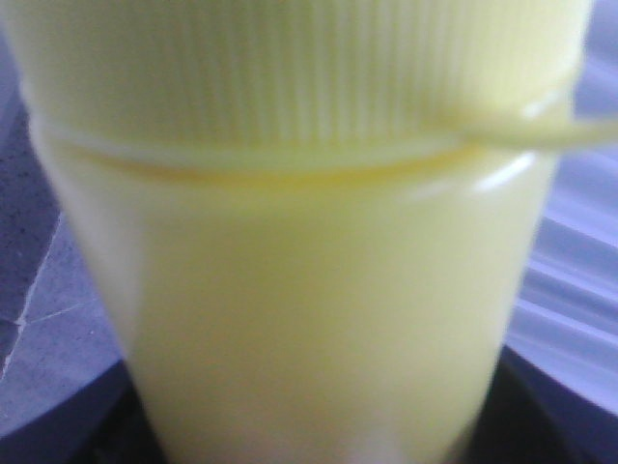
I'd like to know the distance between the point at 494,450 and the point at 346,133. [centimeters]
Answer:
About 7.2 centimeters
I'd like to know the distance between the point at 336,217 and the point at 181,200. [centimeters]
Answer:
About 3.7 centimeters
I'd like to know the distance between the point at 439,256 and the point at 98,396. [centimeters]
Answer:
About 7.8 centimeters
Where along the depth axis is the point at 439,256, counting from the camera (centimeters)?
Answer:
About 11.3 centimeters
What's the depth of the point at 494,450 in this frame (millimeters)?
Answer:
About 76 millimeters
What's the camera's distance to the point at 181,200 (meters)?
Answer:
About 0.113 meters
